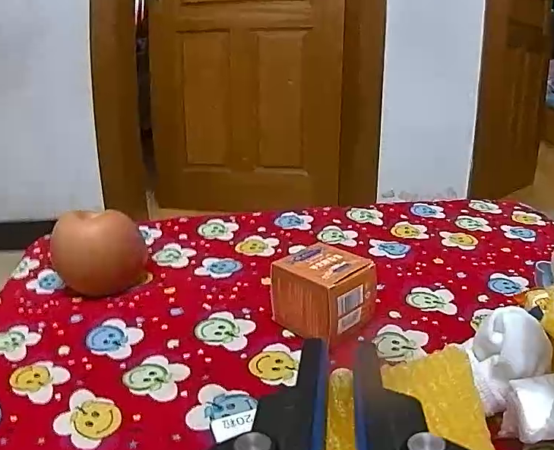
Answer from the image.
Work out whether point [95, 188] or point [150, 199] is the more distant one.
(a) point [150, 199]
(b) point [95, 188]
-> (a)
How far back from the lens is point [312, 353]?
(a) 18 cm
(b) 30 cm
(c) 7 cm
(d) 11 cm
-> (d)
Can you tell me whether point [428, 101] or point [182, 190] is closer to the camera?
(a) point [428, 101]
(b) point [182, 190]
-> (a)
